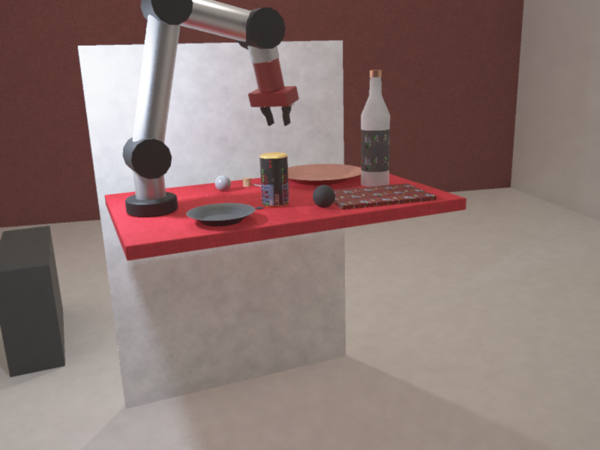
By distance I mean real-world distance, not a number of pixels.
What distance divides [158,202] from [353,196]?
46.3 cm

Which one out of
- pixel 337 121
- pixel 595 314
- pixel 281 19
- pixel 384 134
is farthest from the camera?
pixel 595 314

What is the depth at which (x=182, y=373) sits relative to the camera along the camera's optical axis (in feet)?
6.467

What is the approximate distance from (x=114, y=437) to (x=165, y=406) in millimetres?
199

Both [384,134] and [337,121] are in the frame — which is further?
[337,121]

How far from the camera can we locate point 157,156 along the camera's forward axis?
1.292m

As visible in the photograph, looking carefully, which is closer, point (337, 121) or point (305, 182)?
point (305, 182)

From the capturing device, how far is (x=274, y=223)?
122.9 centimetres

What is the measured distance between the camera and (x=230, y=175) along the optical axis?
1.863 metres

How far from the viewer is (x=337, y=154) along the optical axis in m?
1.993

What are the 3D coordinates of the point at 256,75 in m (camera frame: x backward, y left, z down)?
(-1.394, 0.106, -0.362)

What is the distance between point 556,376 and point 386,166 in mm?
1078

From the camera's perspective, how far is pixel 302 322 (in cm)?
210.4

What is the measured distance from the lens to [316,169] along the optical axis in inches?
68.72

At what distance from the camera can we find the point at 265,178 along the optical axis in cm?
134.7

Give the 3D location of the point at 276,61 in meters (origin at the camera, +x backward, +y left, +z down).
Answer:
(-1.376, 0.056, -0.389)

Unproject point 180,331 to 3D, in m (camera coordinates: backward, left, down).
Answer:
(-1.929, 0.400, 0.355)

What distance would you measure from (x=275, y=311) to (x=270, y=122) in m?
0.813

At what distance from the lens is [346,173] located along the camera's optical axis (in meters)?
1.692

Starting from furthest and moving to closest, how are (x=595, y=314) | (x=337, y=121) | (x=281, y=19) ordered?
(x=595, y=314), (x=337, y=121), (x=281, y=19)

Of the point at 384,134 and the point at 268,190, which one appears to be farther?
the point at 384,134

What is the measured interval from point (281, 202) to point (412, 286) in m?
1.654

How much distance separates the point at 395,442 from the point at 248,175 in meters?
0.942
